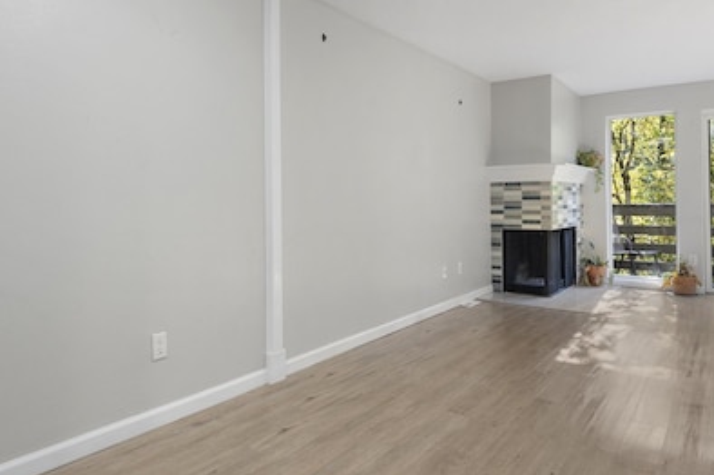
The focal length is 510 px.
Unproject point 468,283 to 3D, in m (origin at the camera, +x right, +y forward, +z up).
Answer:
(1.17, 5.32, -0.47)

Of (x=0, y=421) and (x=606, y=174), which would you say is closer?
(x=0, y=421)

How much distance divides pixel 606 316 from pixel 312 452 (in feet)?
11.2

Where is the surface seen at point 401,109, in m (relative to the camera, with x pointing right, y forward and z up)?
(0.38, 4.22, 1.08)

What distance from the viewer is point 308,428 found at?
8.06ft

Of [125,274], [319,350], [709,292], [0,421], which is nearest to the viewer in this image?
[0,421]

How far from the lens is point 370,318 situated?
3.92 meters

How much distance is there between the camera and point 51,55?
6.69 feet

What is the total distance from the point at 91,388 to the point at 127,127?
3.78 feet

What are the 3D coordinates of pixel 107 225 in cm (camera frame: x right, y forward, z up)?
(-110, 226, 6)

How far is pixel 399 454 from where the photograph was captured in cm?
222

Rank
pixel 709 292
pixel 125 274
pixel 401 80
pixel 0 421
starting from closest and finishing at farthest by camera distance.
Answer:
pixel 0 421 → pixel 125 274 → pixel 401 80 → pixel 709 292

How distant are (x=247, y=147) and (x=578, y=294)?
167 inches

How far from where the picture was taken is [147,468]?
213 cm

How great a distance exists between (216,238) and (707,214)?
220 inches

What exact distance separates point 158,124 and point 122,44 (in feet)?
1.24

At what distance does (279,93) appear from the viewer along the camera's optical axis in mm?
3006

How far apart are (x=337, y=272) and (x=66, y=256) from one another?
181 cm

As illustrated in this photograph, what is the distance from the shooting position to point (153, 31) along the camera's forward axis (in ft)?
7.80

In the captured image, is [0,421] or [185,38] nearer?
[0,421]

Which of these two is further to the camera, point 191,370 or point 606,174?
point 606,174

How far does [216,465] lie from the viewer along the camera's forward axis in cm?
215

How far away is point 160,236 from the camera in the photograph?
2.46 m
